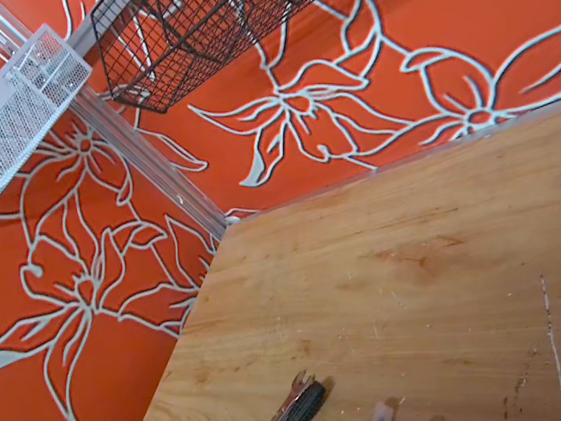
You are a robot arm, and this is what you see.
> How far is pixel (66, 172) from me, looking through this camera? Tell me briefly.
The camera sees pixel (66, 172) at a depth of 0.759 meters.
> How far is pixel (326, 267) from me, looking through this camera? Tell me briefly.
The camera sees pixel (326, 267) at a depth of 0.635 meters.
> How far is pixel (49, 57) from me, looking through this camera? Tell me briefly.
The camera sees pixel (49, 57) at a depth of 0.619 meters.
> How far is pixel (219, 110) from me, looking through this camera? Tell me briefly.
The camera sees pixel (219, 110) at a depth of 0.740 meters.
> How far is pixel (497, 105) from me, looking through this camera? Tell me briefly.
The camera sees pixel (497, 105) at a depth of 0.592 meters.
